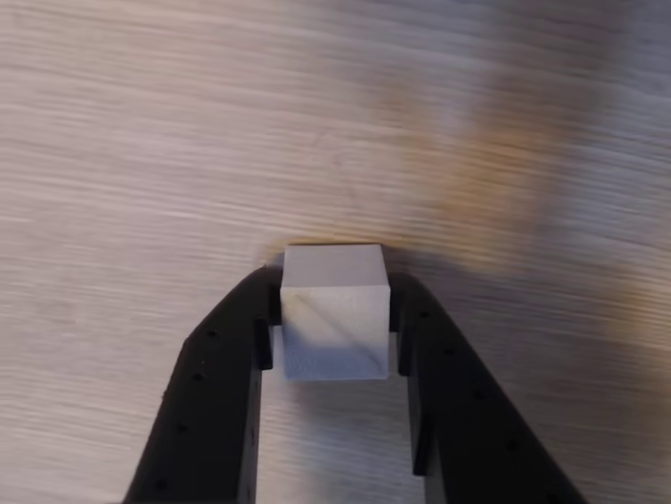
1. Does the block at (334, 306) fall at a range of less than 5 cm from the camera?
no
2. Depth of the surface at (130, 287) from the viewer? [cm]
I'd say 13.1 cm.
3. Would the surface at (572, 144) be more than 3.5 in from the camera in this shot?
yes
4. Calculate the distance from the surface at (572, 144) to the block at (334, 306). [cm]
roughly 7.8 cm
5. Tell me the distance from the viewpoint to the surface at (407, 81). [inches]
It's roughly 4.5 in from the lens.
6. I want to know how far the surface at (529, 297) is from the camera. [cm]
About 13.2 cm from the camera.
